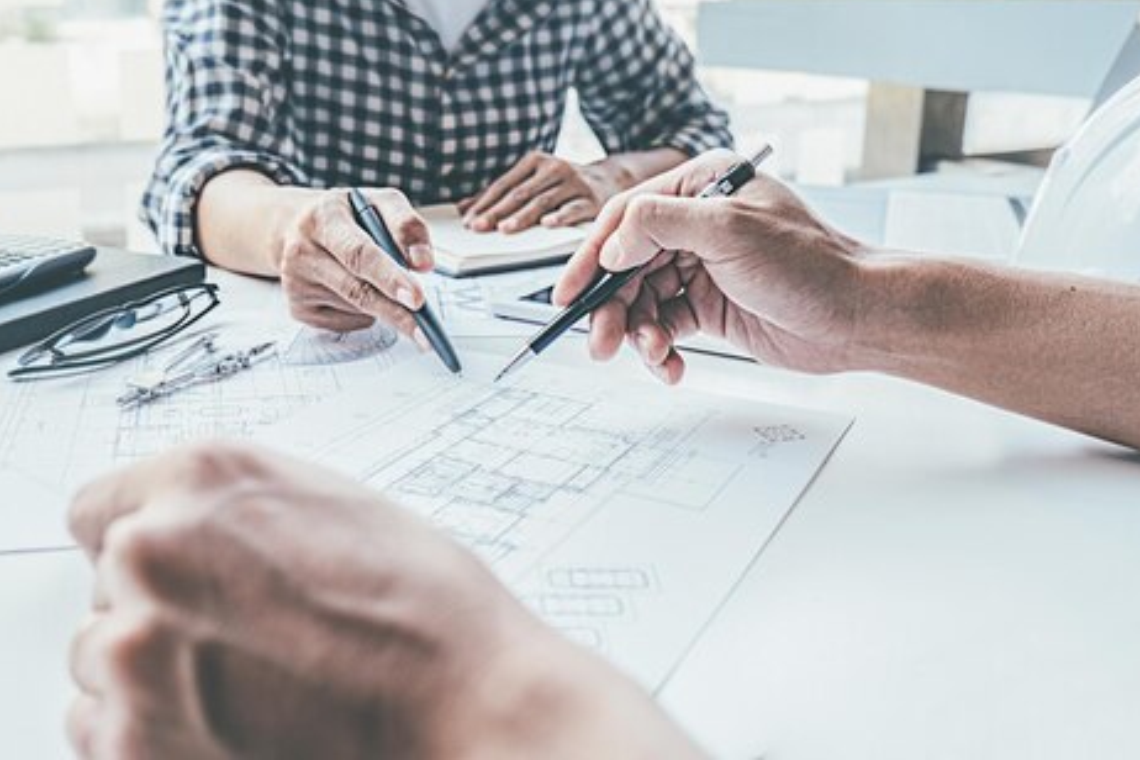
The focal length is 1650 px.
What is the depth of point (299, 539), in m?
0.437
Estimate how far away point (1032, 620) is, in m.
0.526
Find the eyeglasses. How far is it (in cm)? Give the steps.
Location: (117, 334)
Edge pixels: (8, 373), (218, 294)
Apparent size = √((218 - 8)² + (373 - 294)²) = 224 px
True size ≈ 10.2 cm
Distance = focal length × true size / apparent size = 1650 × 10.2 / 224 = 75.1 cm
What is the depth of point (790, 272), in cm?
69.0
